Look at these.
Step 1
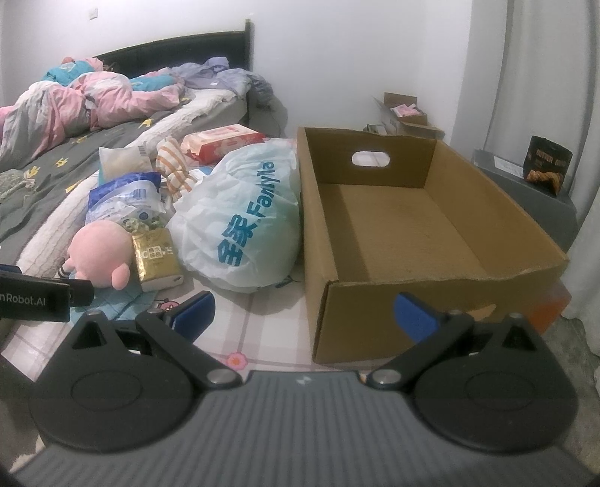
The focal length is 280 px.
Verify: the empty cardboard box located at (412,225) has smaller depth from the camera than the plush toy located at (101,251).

No

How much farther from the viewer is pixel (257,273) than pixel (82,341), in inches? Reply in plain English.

The depth of pixel (257,273) exceeds that of pixel (82,341) by 8 inches.

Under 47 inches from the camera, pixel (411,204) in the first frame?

Yes

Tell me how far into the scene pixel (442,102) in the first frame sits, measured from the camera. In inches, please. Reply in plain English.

The camera sees pixel (442,102) in the first frame at a depth of 58 inches.

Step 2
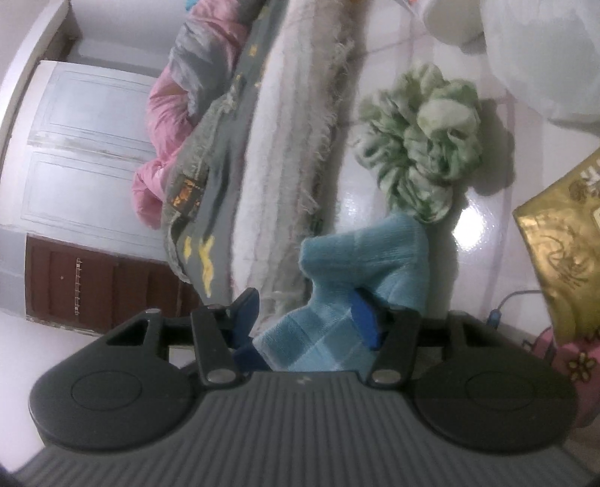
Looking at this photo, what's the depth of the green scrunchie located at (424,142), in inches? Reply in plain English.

In this image, the depth of the green scrunchie located at (424,142) is roughly 5 inches.

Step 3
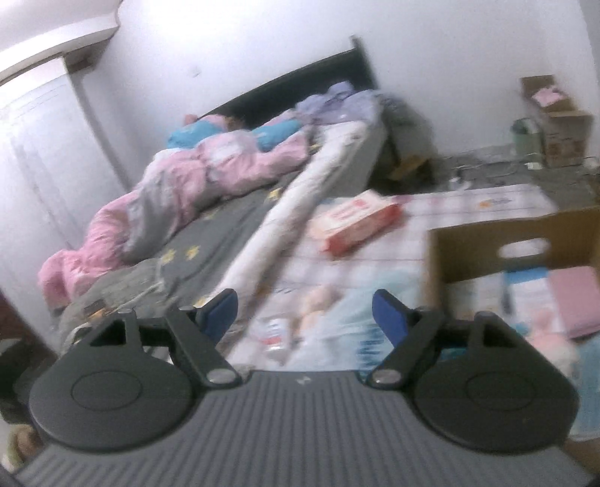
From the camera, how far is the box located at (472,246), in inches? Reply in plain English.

Seen from the camera, the box located at (472,246) lies at a depth of 13 inches.

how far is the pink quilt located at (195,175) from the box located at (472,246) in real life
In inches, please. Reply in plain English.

The segment joining the box located at (472,246) and the pink quilt located at (195,175) has a length of 44 inches.

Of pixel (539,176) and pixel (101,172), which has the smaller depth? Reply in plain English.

Between pixel (539,176) and pixel (101,172), the one that comes first in depth is pixel (539,176).

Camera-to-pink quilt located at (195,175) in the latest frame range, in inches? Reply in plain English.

The camera is separated from the pink quilt located at (195,175) in the latest frame by 45 inches.

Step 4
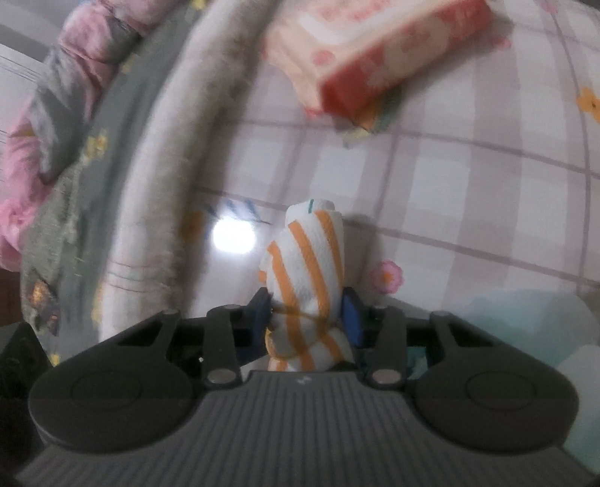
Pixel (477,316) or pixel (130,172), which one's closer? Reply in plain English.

Depth-wise, of pixel (130,172) and pixel (477,316), the nearer is pixel (477,316).

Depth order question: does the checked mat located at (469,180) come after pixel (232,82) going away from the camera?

No

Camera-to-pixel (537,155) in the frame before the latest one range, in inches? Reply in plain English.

The camera's distance to pixel (537,155) in the frame before the latest one comes out to 43 inches.

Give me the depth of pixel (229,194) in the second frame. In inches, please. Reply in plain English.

Measured from the camera, pixel (229,194) in the second frame is 11 inches away.

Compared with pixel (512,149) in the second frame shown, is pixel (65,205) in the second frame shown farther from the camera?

Yes

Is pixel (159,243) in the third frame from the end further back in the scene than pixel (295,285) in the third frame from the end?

Yes

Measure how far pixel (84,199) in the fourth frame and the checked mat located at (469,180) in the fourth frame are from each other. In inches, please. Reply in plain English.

The distance from pixel (84,199) in the fourth frame to the checked mat located at (469,180) in the fourth frame is 21 inches.

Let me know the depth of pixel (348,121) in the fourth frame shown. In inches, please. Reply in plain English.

From where the picture was taken, pixel (348,121) in the fourth frame shown is about 8 inches away.

